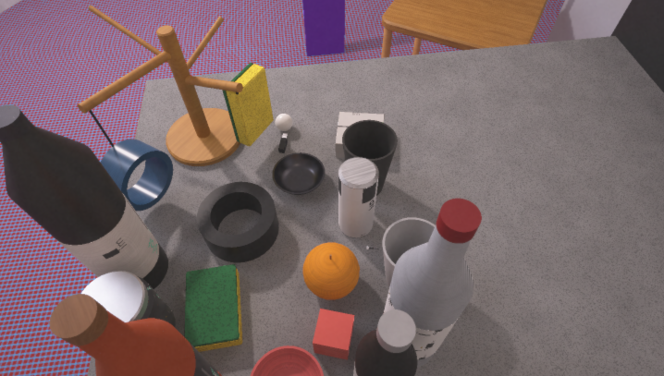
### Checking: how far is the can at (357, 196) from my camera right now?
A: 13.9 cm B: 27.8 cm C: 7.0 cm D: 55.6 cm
D

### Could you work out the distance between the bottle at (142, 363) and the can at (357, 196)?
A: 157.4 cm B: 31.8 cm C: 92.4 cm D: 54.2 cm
B

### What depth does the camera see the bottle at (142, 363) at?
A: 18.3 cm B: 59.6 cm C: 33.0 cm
C

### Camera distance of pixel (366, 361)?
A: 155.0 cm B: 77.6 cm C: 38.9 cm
C

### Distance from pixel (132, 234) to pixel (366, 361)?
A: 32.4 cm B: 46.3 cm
A

